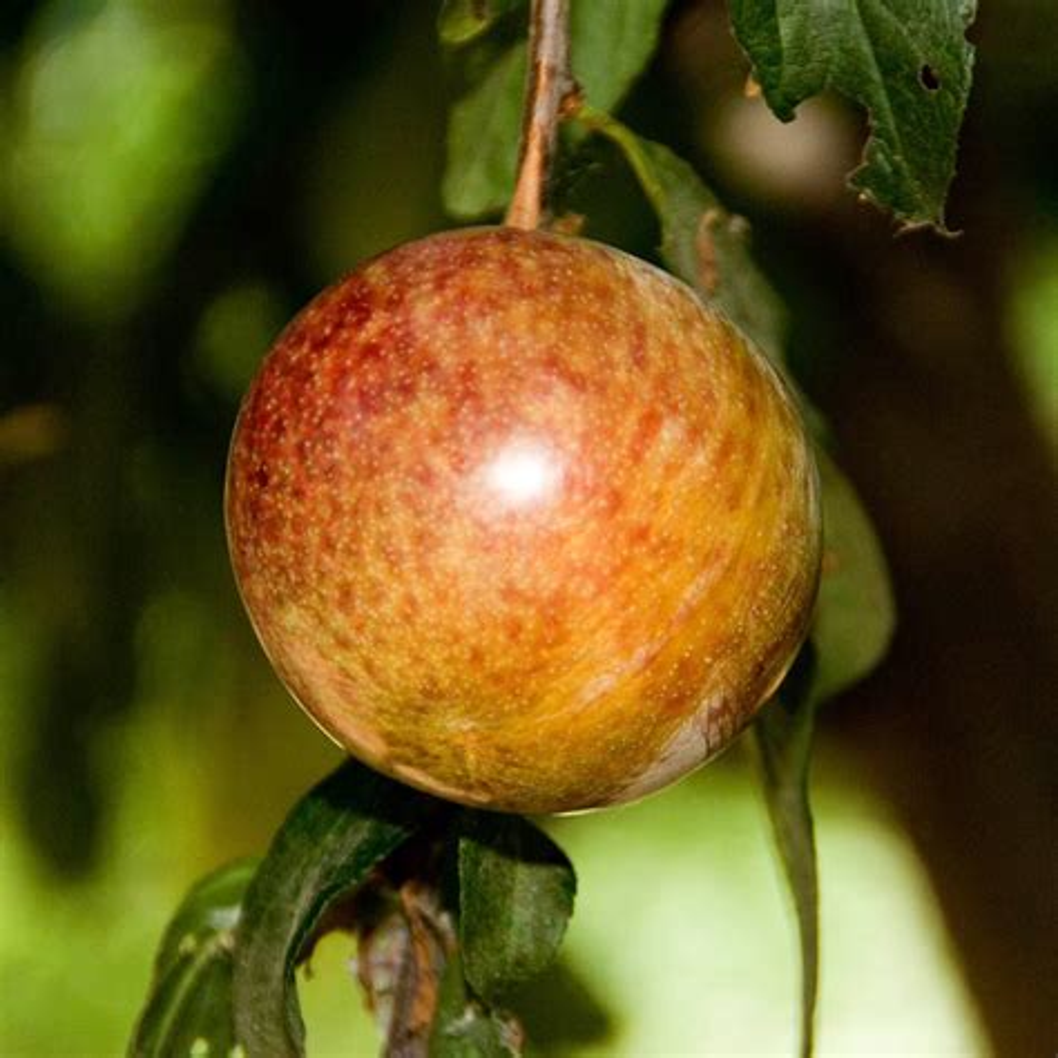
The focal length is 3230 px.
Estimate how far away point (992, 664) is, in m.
0.43
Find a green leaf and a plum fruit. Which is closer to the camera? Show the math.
Green leaf: at (699, 235), depth: about 33.1 cm
Plum fruit: at (525, 518), depth: about 25.8 cm
Compare the depths: 25.8 < 33.1
Closer to the camera: plum fruit
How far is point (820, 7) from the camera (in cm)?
29.0
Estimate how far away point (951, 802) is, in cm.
43.2
